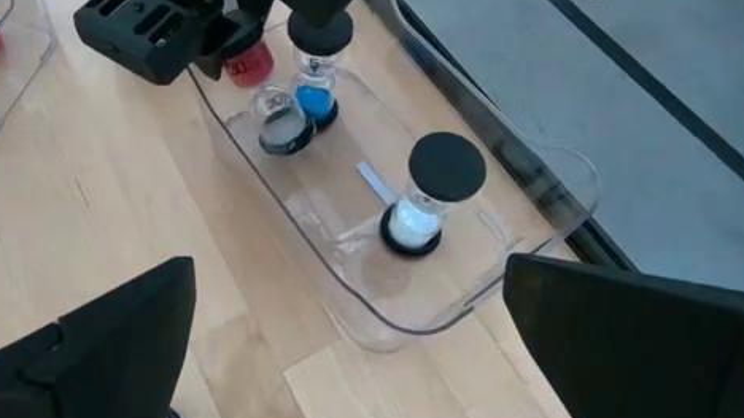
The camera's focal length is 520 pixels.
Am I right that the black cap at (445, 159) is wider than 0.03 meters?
Yes
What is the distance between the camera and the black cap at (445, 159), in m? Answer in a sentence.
Relative to the camera, the black cap at (445, 159) sits at a depth of 0.312 meters.
